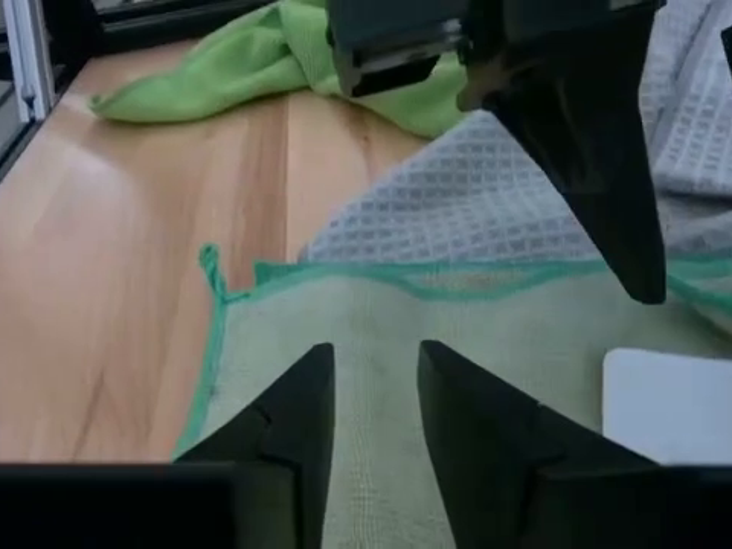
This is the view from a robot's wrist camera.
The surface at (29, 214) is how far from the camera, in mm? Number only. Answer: 259
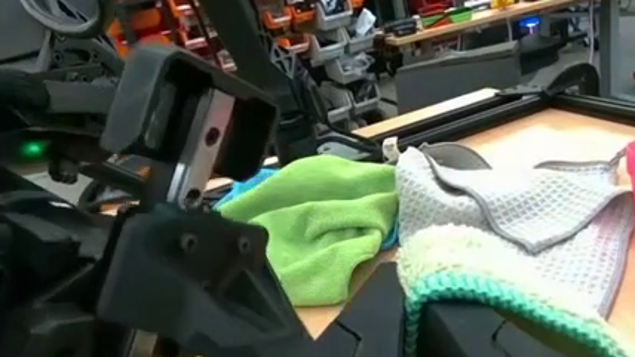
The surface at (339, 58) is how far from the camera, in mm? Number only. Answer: 2207
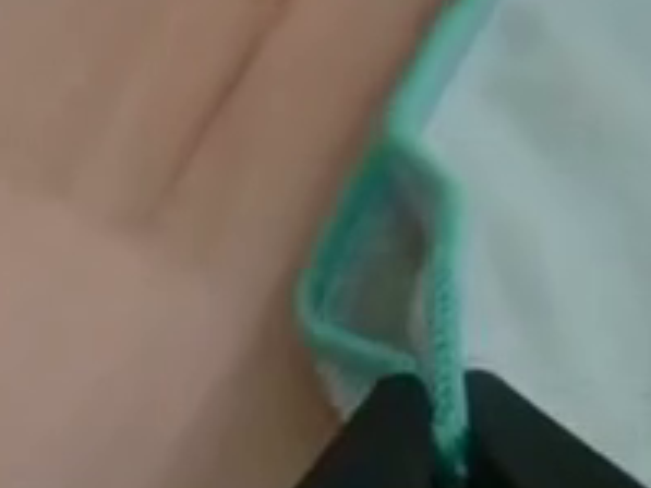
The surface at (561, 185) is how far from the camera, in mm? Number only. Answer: 174
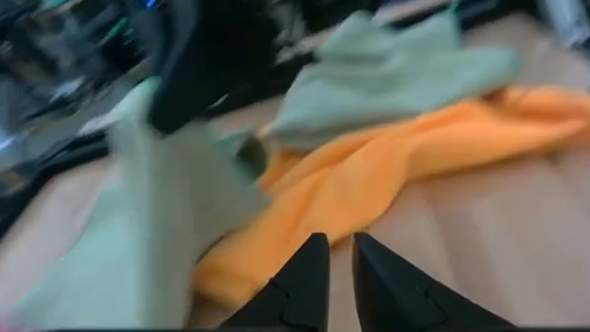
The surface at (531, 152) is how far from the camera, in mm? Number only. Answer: 283
